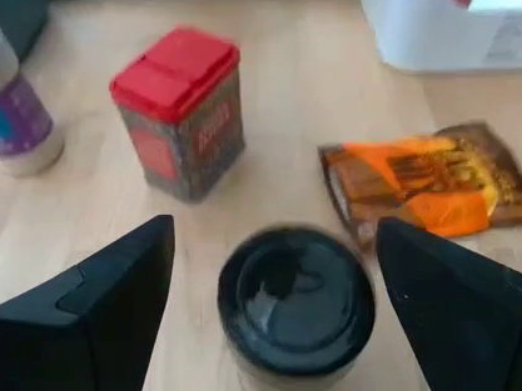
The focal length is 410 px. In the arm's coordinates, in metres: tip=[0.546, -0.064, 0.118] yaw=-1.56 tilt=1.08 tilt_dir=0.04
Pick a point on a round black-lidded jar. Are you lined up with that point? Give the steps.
Round black-lidded jar: pixel (297, 301)
Spot straight below the gripper: (275, 259)
Gap right in the picture ≈ 0.005 m
Gap up in the picture ≈ -0.012 m
Picture right, in the arm's axes = (cos(yaw), sin(yaw)) = (cos(-1.56), sin(-1.56)) = (0.011, -1.000)
Picture up, in the arm's axes = (-sin(yaw), cos(yaw)) = (1.000, 0.011)
Move = gap right · picture right + gap up · picture up = 0.005 · (0.011, -1.000) + (-0.012) · (1.000, 0.011) = (-0.012, -0.005) m
Target = tip + move = (0.546, -0.064) + (-0.012, -0.005) = (0.534, -0.069) m
Distance to move = √((-0.012)² + (-0.005)²) = 0.013 m
Lined up (within 0.02 m)? 0.013 < 0.02, so yes
